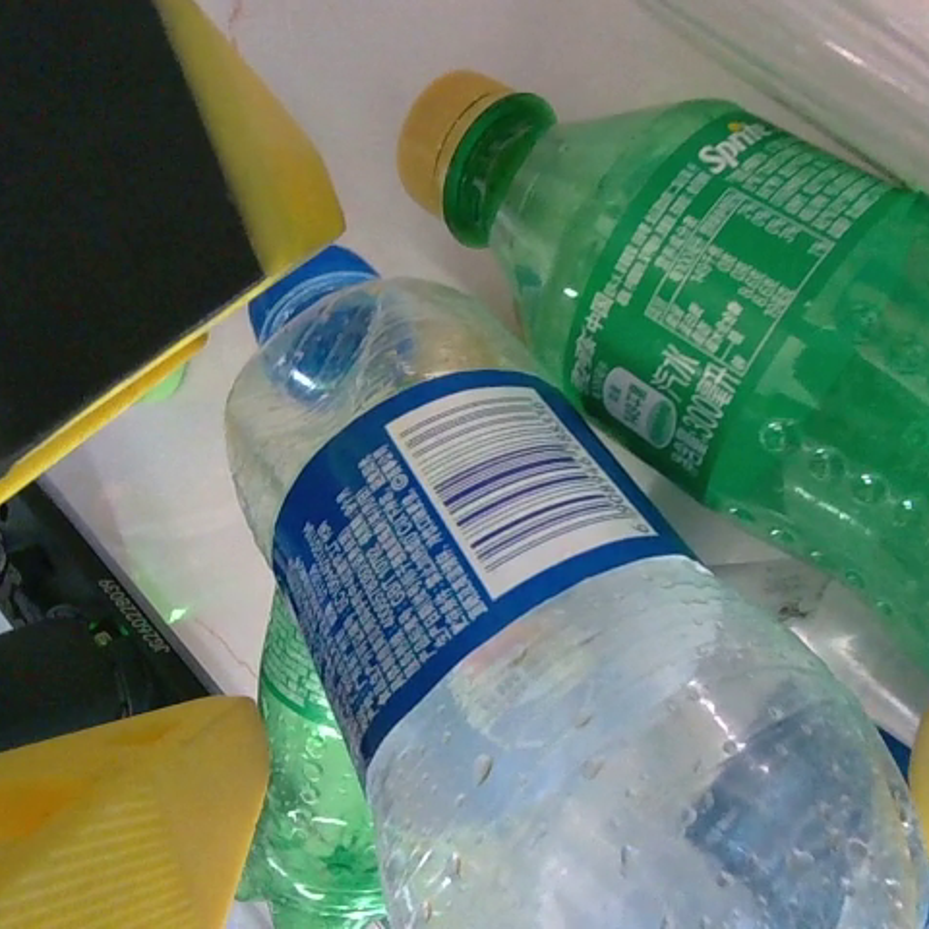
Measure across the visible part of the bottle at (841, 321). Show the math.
Real size ≈ 5.3 cm
Edges: (737, 521), (910, 192)
Apparent size = √((910 - 737)² + (521 - 192)²) = 372 px
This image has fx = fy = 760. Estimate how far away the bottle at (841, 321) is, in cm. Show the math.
Distance from the camera = focal length × real size / apparent size = 760 × 5.3 / 372 = 10.8 cm
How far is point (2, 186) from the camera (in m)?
0.072
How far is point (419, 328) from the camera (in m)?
0.122
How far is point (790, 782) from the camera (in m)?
0.075
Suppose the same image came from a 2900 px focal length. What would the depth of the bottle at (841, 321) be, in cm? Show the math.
Distance from the camera = focal length × real size / apparent size = 2900 × 5.3 / 372 = 41.3 cm
